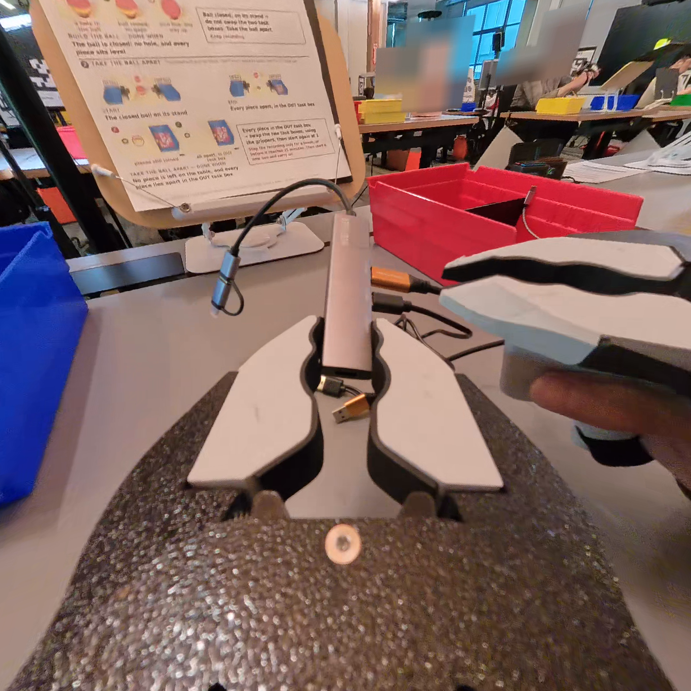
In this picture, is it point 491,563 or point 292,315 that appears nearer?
point 491,563

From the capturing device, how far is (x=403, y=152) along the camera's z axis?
14.163 feet

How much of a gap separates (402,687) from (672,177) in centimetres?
124.5

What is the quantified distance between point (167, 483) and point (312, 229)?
58.5cm

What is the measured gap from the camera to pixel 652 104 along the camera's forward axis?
3.066 meters

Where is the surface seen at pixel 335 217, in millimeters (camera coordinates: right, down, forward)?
(-5, -74, 166)

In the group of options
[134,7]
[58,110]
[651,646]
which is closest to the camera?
[651,646]

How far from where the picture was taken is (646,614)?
0.144 metres

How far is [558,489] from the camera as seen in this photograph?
6.1 cm

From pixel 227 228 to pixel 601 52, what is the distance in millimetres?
6721

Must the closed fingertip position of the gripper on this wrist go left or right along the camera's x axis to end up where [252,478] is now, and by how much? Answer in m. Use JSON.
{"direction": "left", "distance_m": 0.020}

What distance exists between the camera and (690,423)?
4.21 inches

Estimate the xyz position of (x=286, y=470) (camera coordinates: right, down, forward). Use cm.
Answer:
(-1.4, 2.9, 6.7)

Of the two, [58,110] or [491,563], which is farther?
[58,110]

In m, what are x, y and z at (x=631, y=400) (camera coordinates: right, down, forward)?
(0.107, 0.021, 0.109)

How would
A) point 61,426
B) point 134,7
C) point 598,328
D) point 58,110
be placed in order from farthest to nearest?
point 58,110 > point 134,7 > point 61,426 > point 598,328

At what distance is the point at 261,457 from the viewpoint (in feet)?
0.220

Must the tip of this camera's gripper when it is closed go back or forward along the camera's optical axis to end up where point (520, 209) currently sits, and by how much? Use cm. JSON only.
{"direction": "forward", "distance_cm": 30.7}

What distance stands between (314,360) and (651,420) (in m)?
0.129

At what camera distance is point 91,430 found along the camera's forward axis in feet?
0.770

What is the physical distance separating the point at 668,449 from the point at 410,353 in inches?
4.73

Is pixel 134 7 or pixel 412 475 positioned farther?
pixel 134 7

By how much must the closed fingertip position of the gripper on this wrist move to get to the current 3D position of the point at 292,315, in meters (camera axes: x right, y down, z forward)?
(-0.064, -0.026, 0.211)

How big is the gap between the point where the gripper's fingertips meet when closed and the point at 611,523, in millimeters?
202

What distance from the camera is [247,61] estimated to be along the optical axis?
356mm

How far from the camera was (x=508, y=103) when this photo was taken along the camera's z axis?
298.4 centimetres

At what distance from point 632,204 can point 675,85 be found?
4.992m
